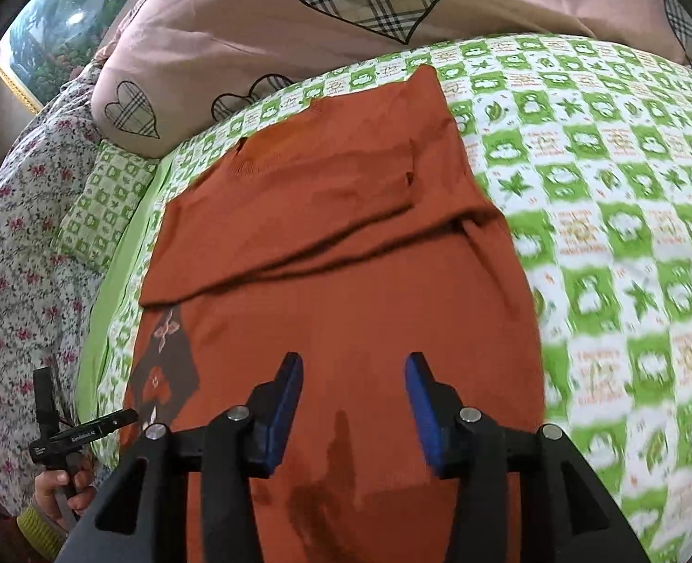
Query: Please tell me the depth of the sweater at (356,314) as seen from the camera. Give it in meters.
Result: 0.202 m
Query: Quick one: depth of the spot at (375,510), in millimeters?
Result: 128 mm
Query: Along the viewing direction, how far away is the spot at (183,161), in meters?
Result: 0.501 m
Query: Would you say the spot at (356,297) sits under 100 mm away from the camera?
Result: no
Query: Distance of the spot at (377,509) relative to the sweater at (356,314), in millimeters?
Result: 131 mm
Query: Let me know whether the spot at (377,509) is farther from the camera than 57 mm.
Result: yes
